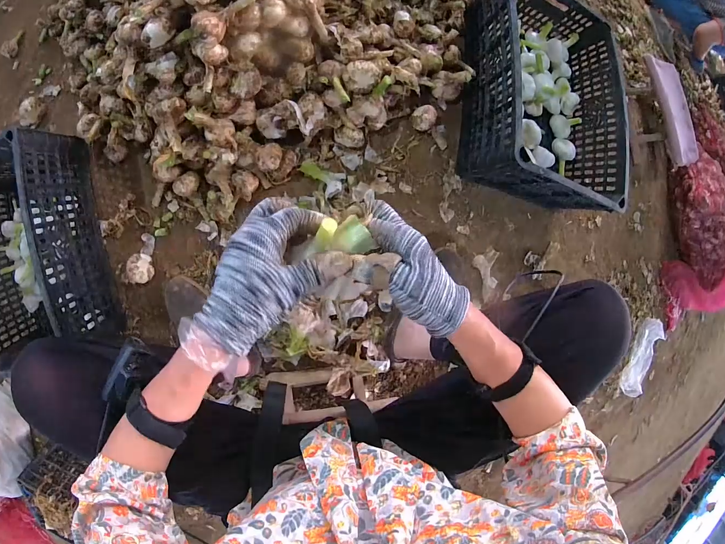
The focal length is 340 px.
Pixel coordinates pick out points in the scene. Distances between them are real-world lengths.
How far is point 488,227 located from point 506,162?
0.639 ft

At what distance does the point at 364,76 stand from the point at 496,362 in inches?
17.57

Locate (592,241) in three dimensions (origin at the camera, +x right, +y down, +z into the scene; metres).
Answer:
(0.630, -0.078, 0.741)

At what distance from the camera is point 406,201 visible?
0.651 meters

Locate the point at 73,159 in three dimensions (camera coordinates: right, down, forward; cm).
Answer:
(-58.3, -24.1, 46.8)

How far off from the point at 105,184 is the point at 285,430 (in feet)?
2.022

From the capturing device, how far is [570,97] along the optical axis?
1.871 ft

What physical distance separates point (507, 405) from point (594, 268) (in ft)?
2.230

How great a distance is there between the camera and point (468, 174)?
64.0 centimetres

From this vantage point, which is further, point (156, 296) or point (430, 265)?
point (156, 296)

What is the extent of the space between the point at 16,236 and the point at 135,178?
34.3 cm

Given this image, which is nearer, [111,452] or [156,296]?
[111,452]

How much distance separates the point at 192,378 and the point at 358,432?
0.251 metres

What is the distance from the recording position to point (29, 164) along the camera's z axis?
0.326 m

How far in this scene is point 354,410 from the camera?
440 millimetres

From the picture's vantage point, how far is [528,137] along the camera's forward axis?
0.586 metres

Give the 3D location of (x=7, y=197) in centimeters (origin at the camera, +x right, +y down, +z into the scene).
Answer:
(-86.5, -19.3, 45.4)

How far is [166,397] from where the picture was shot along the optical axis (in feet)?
0.724

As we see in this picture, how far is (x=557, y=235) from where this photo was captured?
0.718 meters

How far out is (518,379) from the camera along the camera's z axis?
0.952 feet
